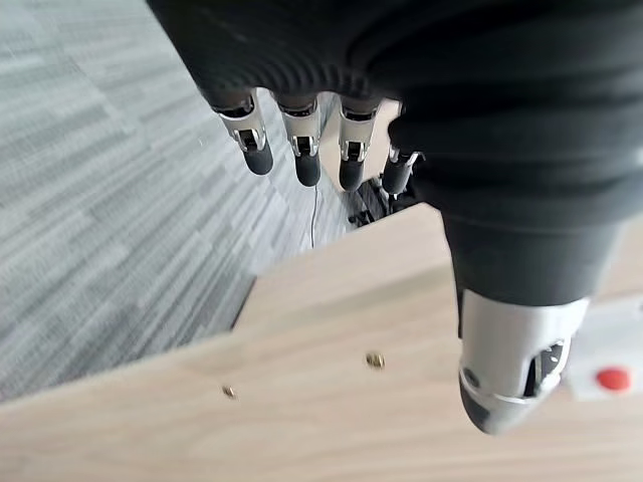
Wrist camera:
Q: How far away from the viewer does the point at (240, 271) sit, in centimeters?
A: ~115.2 centimeters
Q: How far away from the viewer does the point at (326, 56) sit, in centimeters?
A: ~6.5 centimeters
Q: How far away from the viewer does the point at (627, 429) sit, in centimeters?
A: ~14.1 centimeters
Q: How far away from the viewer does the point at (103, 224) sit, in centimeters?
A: ~78.7 centimeters
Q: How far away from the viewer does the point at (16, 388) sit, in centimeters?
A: ~54.7 centimeters
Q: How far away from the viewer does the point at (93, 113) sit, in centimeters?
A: ~88.1 centimeters
